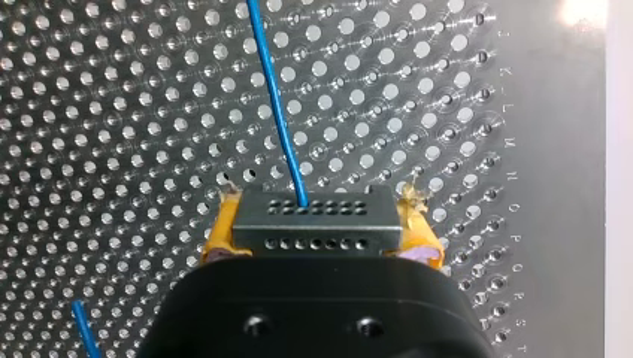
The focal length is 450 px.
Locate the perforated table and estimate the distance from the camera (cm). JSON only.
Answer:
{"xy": [111, 112], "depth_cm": 31.2}

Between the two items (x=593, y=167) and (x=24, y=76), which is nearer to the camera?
(x=593, y=167)

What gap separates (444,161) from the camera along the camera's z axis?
302 mm

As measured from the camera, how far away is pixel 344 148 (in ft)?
1.022

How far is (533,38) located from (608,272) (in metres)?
0.168

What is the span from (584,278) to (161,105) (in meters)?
0.310

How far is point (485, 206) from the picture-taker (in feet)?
1.005

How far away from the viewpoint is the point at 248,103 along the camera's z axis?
0.295 meters

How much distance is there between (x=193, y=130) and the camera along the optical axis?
1.001 ft

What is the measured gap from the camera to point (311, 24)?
0.947ft

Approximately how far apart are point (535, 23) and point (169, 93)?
0.756ft

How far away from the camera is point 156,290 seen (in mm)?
357

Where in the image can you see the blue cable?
(278,105)

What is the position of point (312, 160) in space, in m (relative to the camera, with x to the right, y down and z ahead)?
(-0.004, -0.022, 0.319)

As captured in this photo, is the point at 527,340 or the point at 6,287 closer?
the point at 527,340

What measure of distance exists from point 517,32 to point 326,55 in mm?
115

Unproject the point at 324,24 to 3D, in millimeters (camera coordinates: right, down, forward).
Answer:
(4, -106, 287)

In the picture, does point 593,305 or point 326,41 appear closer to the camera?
point 326,41

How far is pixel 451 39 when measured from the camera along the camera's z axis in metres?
0.275

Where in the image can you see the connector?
(311, 217)
